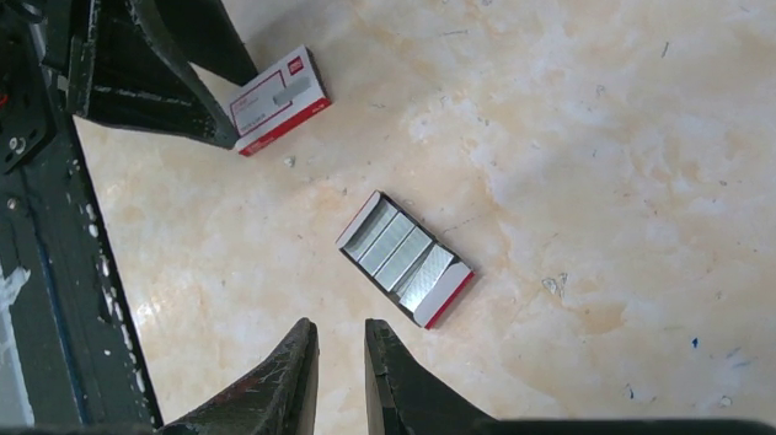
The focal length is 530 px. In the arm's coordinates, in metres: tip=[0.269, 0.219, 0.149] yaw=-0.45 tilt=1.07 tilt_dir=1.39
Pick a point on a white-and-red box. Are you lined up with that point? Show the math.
White-and-red box: at (282, 98)
Spot straight below the gripper: (463, 332)
Gap right in the picture ≈ -0.106 m
Gap up in the picture ≈ 0.141 m
Picture right, in the arm's axes = (cos(yaw), sin(yaw)) = (cos(-0.45), sin(-0.45)) = (0.900, -0.435)
Picture up, in the arm's axes = (-sin(yaw), cos(yaw)) = (0.435, 0.900)
Move = gap right × picture right + gap up × picture up = -0.106 × (0.900, -0.435) + 0.141 × (0.435, 0.900) = (-0.034, 0.173) m
Target = tip + move = (0.269, 0.219) + (-0.034, 0.173) = (0.235, 0.392) m
Distance to move = √((-0.034)² + 0.173²) = 0.176 m
Lined up (within 0.02 m)? 0.176 ≥ 0.02, so no
